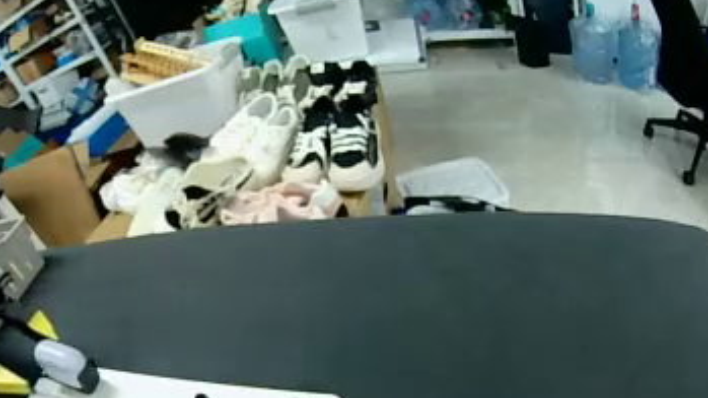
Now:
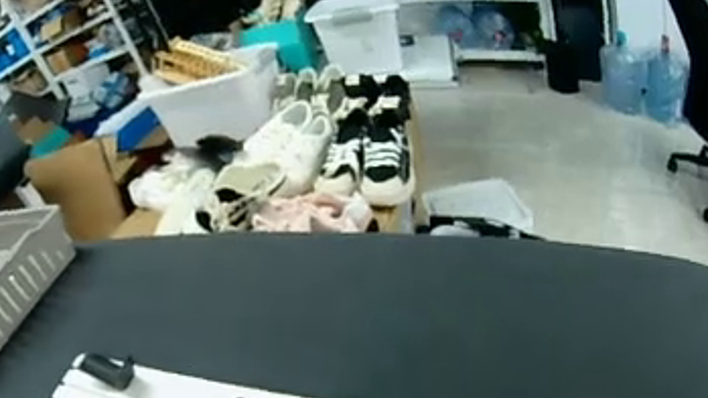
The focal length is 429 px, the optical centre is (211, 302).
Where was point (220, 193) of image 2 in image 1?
[187, 191]
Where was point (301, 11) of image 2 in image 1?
[264, 3]
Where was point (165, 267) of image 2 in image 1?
[133, 267]
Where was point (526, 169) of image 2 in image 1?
[499, 145]
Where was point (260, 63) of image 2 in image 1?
[224, 59]
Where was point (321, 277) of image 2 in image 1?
[281, 266]
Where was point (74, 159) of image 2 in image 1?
[46, 168]
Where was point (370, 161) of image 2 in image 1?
[336, 147]
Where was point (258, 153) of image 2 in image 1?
[225, 148]
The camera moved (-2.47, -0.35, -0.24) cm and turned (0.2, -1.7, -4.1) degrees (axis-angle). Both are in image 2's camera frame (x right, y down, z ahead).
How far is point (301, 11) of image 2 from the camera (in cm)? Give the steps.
In image 1: (264, 3)
Lens distortion: too large to triangulate
Depth by eye ~ 125.4 cm
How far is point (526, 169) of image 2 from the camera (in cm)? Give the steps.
In image 1: (499, 145)
Lens distortion: too large to triangulate
Depth by eye ~ 144.8 cm
